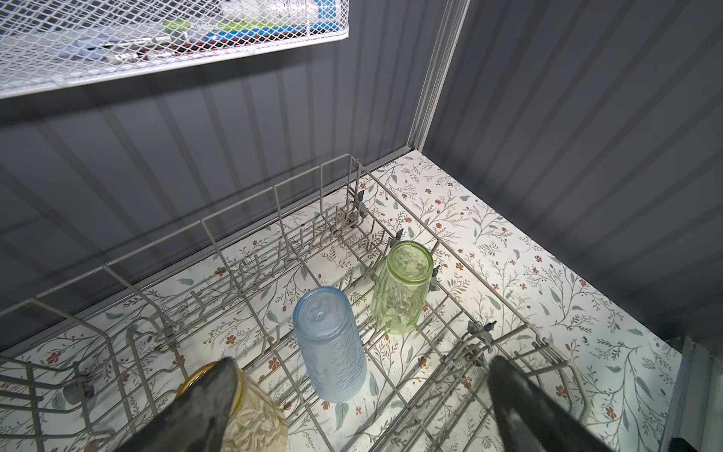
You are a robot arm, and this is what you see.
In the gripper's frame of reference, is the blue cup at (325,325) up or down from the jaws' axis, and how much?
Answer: 12.3 centimetres down
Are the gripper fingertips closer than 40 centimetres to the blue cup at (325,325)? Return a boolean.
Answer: True
